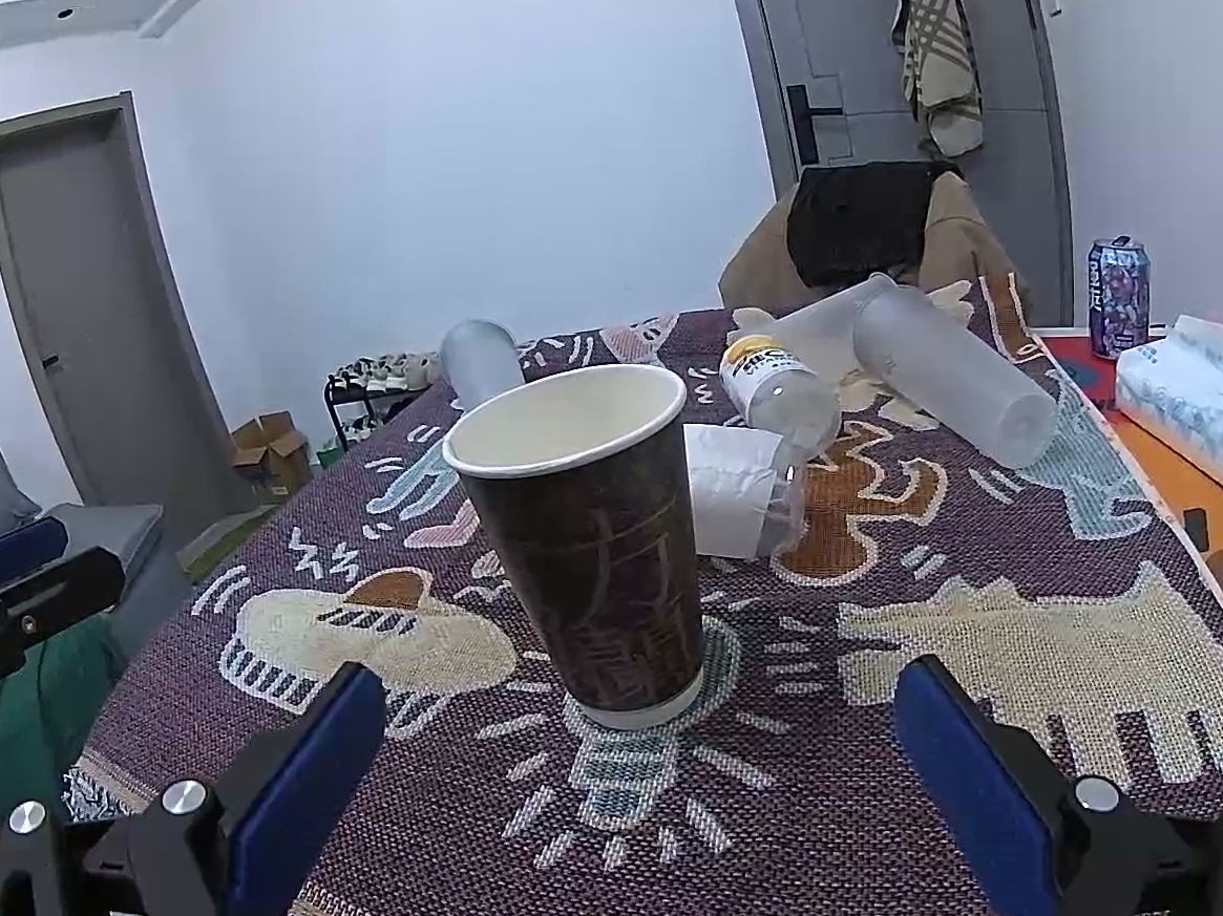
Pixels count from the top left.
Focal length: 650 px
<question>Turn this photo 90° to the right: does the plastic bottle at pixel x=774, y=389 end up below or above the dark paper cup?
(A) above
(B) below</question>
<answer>B</answer>
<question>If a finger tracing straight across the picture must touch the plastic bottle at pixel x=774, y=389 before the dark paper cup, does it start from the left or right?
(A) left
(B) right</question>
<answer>B</answer>
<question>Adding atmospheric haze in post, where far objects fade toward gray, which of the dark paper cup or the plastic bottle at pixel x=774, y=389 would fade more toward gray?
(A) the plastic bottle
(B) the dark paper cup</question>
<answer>A</answer>
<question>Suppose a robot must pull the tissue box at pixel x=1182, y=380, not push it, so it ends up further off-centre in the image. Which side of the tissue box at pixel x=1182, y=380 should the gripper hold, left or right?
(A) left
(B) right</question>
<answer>B</answer>
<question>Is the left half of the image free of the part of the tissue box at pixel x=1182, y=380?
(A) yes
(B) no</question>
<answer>A</answer>
